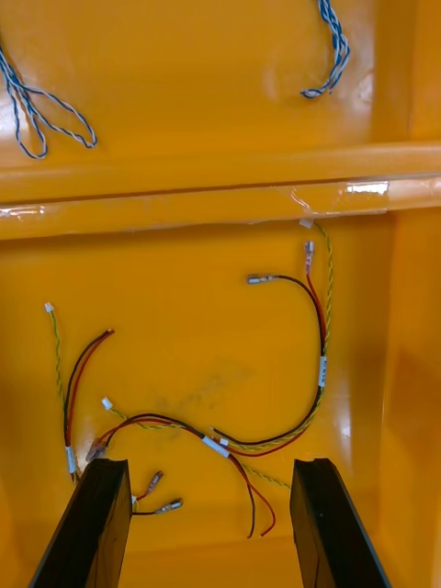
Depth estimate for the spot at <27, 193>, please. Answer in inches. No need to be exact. Depth: 7 in.
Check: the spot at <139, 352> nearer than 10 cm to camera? no
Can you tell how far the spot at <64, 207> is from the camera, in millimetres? Roughly 167 mm from the viewpoint.
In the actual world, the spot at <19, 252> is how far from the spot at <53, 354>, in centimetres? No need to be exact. The distance is about 7 cm.
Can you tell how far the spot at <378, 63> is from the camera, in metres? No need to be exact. It's roughly 0.22 m from the lens.
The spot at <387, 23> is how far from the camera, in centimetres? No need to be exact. 21 cm.
